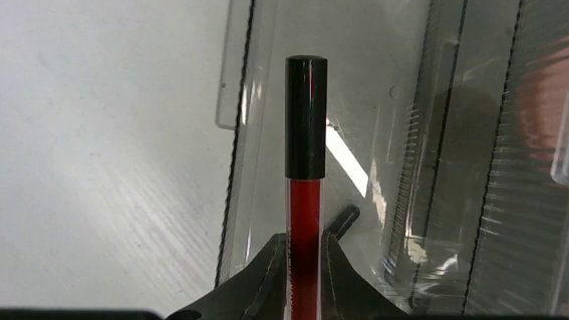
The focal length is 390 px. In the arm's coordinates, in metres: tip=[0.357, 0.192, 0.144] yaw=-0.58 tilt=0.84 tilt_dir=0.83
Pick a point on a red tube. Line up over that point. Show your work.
Red tube: pixel (304, 205)
Where the gripper would land: (304, 244)
Offset right in the image ≈ -0.002 m
Offset up in the image ≈ 0.016 m
Image right, in the arm's axes = (cos(yaw), sin(yaw)) = (cos(-0.58), sin(-0.58)) = (0.836, -0.548)
Image up, in the arm's axes = (-sin(yaw), cos(yaw)) = (0.548, 0.836)
Move = offset right * image right + offset up * image up = -0.002 * (0.836, -0.548) + 0.016 * (0.548, 0.836) = (0.007, 0.014) m
Goal = tip + move = (0.357, 0.192) + (0.007, 0.014) = (0.364, 0.206) m
Distance to move = sqrt(0.007^2 + 0.014^2) = 0.016 m
Lined up before the move (within 0.02 m)? 0.016 < 0.02, so yes
